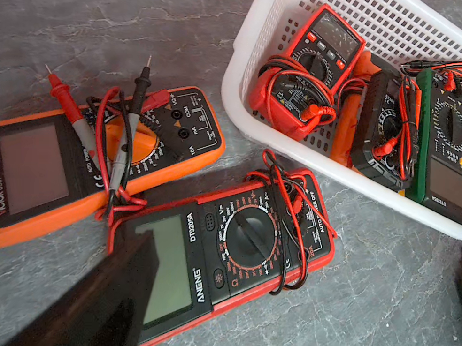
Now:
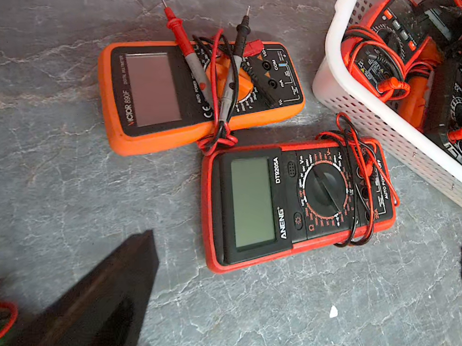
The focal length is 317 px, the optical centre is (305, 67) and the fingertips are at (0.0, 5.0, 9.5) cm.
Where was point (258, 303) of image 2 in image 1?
out of view
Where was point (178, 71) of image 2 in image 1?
[67, 140]
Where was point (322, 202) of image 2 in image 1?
[247, 251]
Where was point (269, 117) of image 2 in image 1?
[183, 169]
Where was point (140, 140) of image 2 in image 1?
[13, 229]
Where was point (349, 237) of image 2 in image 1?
[281, 284]
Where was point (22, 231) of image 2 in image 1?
out of view
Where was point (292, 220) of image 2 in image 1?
[212, 278]
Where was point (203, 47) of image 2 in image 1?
[94, 110]
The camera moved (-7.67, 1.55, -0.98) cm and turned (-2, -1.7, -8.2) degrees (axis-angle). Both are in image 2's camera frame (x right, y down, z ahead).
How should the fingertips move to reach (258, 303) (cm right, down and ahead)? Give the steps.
Match in image 1: out of view, so can't triangulate
Depth by eye ~ 26.5 cm
Right of the camera ~ -4.0 cm
Down from the camera ~ 18.5 cm
From the fingertips = (right, down, depth) - fingertips = (-4.0, 18.5, 26.5) - (0.0, 5.0, 9.5) = (-4.0, 13.5, 17.0) cm
Between the fingers? no
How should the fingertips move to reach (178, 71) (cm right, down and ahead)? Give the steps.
Match in image 1: (67, 140)
Lens distortion: small
With the camera's turn undone = (67, 140) rotated by (2, 1.7, 8.2) degrees = (76, 94)
Parallax in x = 76 - 178 = -102 px
Pixels from centre = 76 - 305 = -229 px
Depth = (focal length * move right - pixels from centre * move ahead) / parallax = (317 * (-7.67) - (-229) * (-0.98)) / (-102) = (-2431.39 - 224.42) / (-102) = -2655.81 / (-102) = 26.0 cm
Right of the camera ~ -10.5 cm
Down from the camera ~ 0.2 cm
From the fingertips = (right, down, depth) - fingertips = (-10.5, 0.2, 26.0) - (0.0, 5.0, 9.5) = (-10.5, -4.8, 16.5) cm
Between the fingers? no
